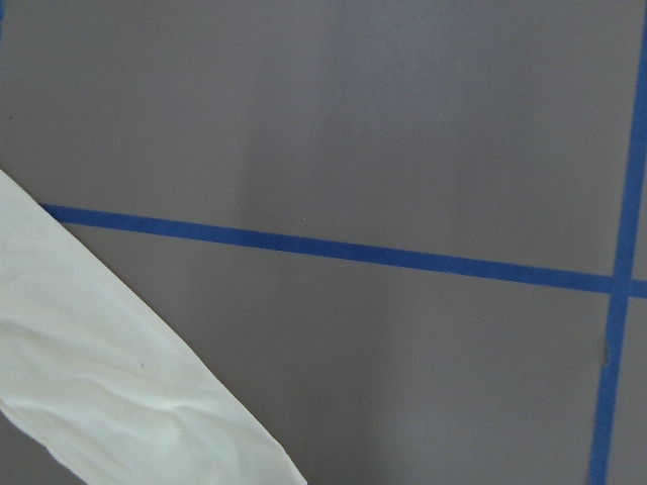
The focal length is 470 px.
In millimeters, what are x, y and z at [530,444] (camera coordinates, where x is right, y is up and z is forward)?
(116, -115, 263)

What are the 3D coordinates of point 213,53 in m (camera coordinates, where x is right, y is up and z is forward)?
(-0.068, 0.115, 0.287)

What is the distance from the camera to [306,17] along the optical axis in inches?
11.07

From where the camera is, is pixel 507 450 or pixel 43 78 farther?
pixel 43 78

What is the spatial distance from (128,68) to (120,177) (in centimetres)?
6.9

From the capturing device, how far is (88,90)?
29.4cm

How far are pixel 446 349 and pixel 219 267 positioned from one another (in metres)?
0.14

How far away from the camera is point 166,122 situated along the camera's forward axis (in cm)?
28.9

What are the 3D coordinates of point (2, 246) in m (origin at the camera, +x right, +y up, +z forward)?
(-0.206, -0.003, 0.297)

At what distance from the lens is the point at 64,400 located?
0.936ft

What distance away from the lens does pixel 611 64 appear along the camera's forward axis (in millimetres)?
263

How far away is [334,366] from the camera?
276mm

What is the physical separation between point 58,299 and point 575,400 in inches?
12.34

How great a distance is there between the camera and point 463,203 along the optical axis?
27.0 centimetres

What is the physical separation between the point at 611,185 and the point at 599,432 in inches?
5.46

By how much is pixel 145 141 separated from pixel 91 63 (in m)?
0.06

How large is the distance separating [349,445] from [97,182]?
22.2cm

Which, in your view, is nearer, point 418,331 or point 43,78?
point 418,331

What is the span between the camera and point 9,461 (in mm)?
296

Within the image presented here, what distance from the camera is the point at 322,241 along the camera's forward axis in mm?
278

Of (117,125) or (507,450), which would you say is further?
(117,125)
